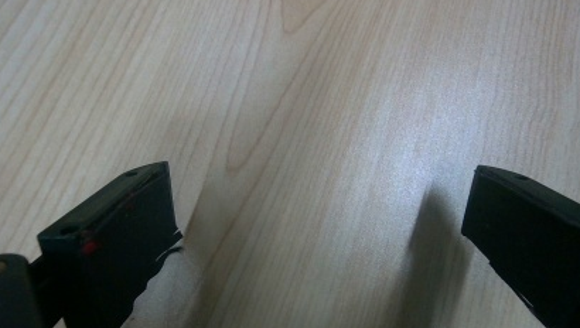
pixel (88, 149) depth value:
11 centimeters
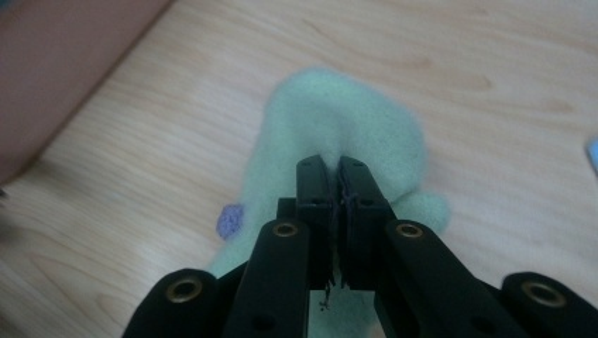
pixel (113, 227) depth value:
18 centimeters
